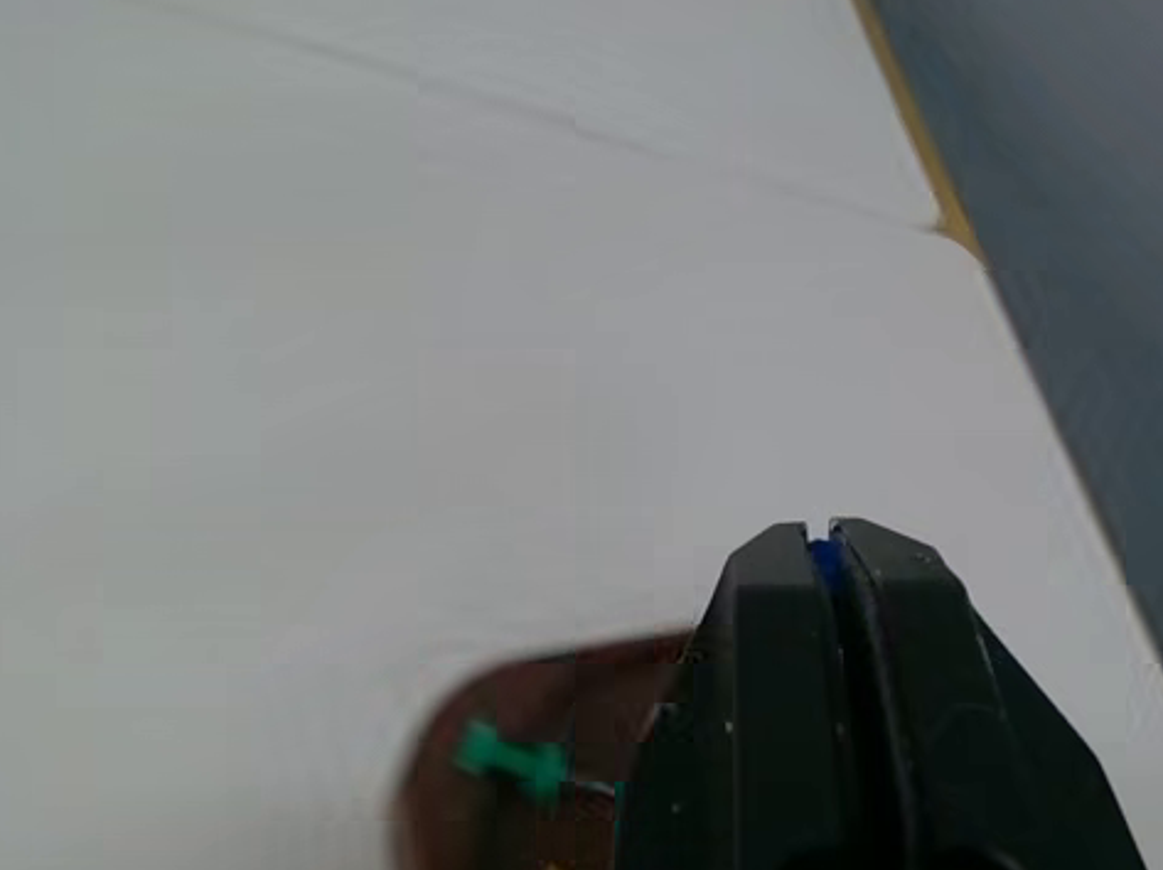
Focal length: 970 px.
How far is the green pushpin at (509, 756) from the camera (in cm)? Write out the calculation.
Actual size ≈ 2.1 cm
Edges: (462, 735), (593, 793)
Size in the image = √((593 − 462)² + (793 − 735)²) = 143 px
Depth = focal length × actual size ÷ size in the image = 970 × 2.1 ÷ 143 = 14.2 cm
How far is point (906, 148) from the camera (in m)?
0.364
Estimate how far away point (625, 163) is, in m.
0.271
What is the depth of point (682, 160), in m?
0.286
